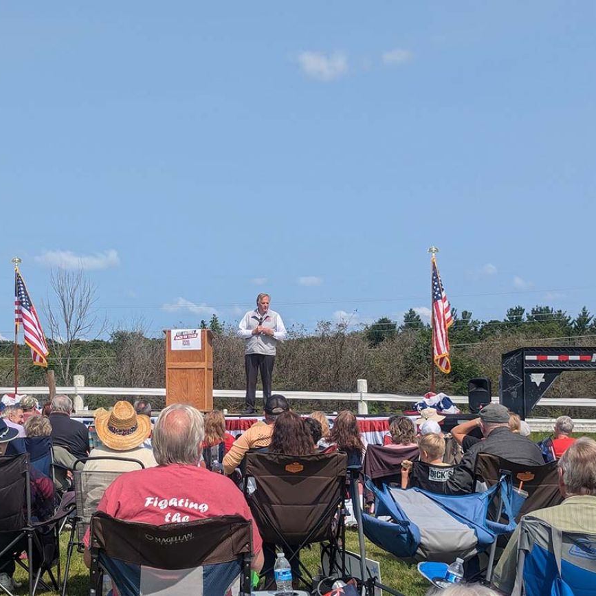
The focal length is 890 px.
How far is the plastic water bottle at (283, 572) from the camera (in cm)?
457.2
